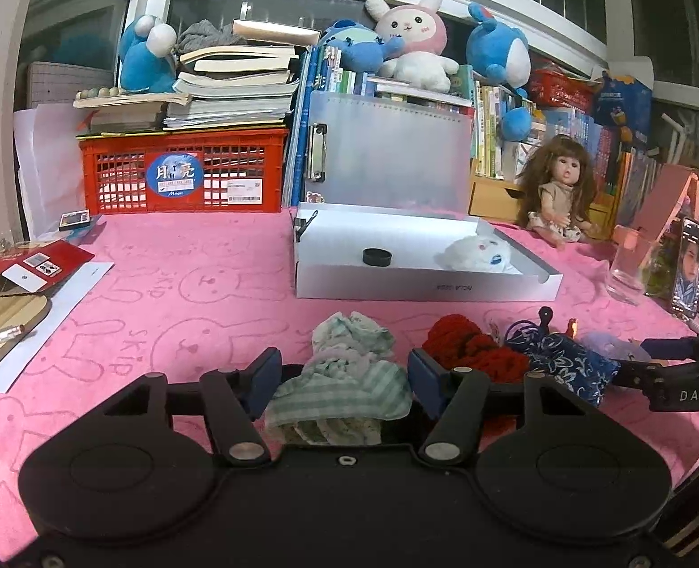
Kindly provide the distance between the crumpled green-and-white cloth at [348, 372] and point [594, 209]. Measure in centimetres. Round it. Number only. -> 88
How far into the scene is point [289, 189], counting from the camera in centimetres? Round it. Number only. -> 56
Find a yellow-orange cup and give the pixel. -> yellow-orange cup not visible
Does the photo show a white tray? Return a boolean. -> true
